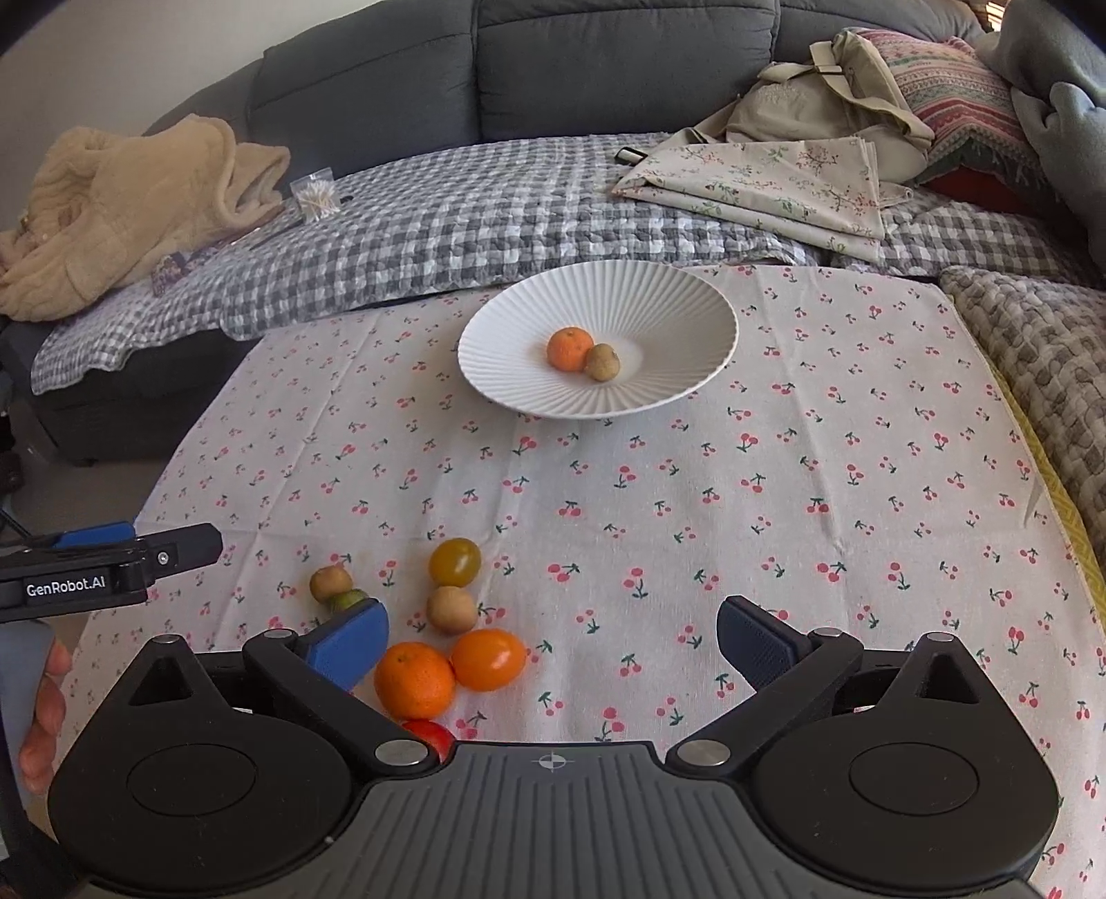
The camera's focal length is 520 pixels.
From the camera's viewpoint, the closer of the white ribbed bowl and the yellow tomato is the yellow tomato.
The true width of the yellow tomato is 3.0 cm.
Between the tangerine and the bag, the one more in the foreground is the tangerine.
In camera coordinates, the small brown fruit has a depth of 37.7 cm.
